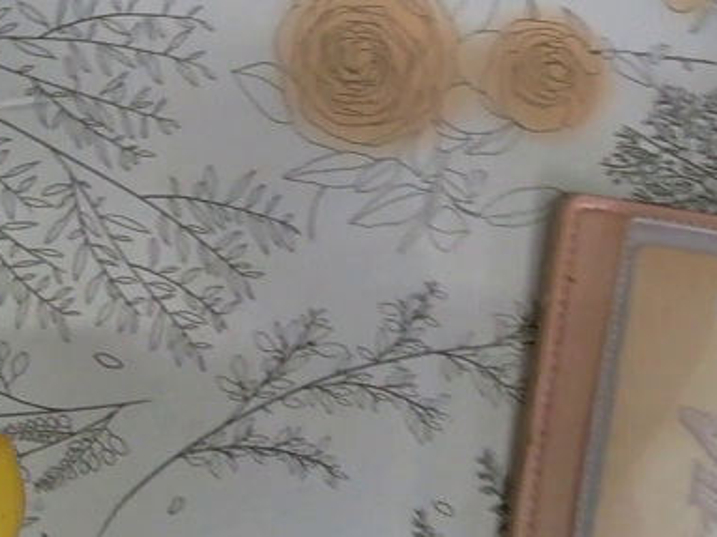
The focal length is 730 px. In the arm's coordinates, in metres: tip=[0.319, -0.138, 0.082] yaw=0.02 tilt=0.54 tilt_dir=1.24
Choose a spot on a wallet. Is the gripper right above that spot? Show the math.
Wallet: at (691, 326)
Spot straight below the gripper: (317, 371)
Gap right in the image ≈ 0.087 m
Gap up in the image ≈ 0.007 m
Image right, in the arm's axes = (cos(yaw), sin(yaw)) = (cos(0.02), sin(0.02)) = (1.000, 0.020)
Image up, in the arm's axes = (-sin(yaw), cos(yaw)) = (-0.020, 1.000)
Move = gap right × image right + gap up × image up = 0.087 × (1.000, 0.020) + 0.007 × (-0.020, 1.000) = (0.087, 0.009) m
Target = tip + move = (0.319, -0.138) + (0.087, 0.009) = (0.406, -0.129) m
Distance to move = √(0.087² + 0.009²) = 0.087 m
Lined up (within 0.02 m)? 0.087 ≥ 0.02, so no
